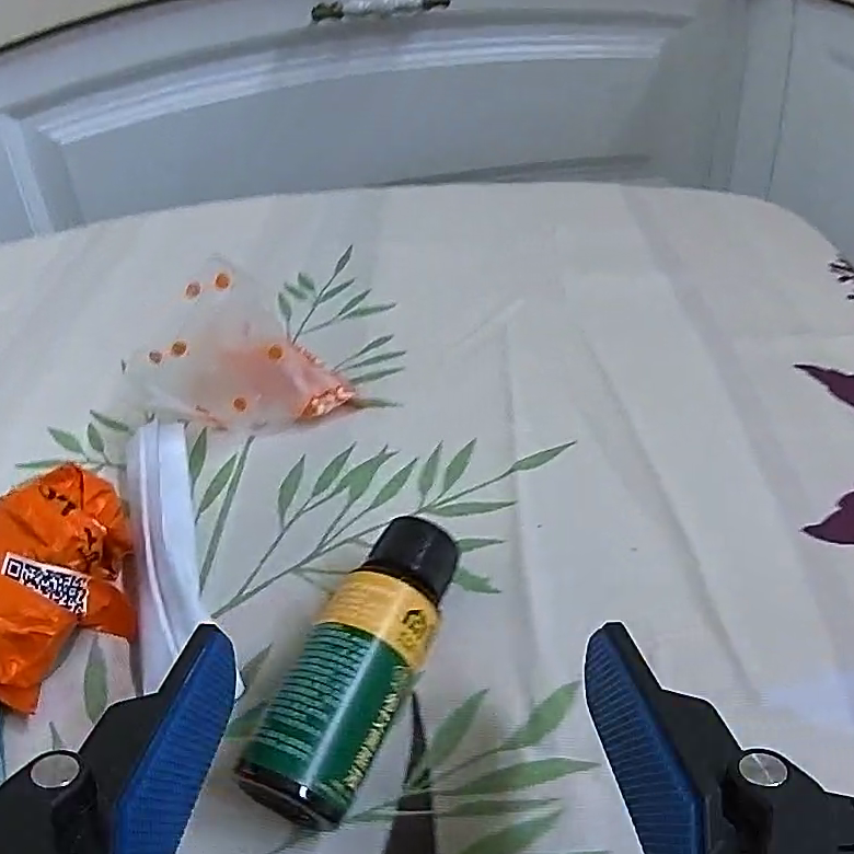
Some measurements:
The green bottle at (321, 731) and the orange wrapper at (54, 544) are 0.071 metres apart.
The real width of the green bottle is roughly 0.022 metres.
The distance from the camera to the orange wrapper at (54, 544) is 0.133 metres.
